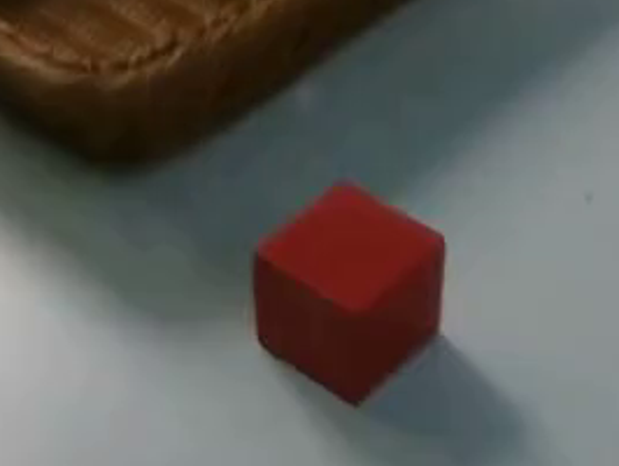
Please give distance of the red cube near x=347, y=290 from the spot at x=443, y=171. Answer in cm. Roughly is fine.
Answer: 13 centimeters
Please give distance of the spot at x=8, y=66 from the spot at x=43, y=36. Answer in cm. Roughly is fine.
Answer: 11 centimeters
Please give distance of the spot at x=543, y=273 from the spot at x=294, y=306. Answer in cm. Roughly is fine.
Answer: 11 centimeters
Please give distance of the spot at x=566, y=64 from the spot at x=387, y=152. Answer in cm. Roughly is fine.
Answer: 10 centimeters
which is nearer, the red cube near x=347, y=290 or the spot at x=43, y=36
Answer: The red cube near x=347, y=290
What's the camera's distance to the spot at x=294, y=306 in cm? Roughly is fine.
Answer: 51 centimeters
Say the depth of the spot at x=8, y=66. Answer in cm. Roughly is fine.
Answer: 56 centimeters
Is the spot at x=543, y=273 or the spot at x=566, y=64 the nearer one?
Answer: The spot at x=543, y=273
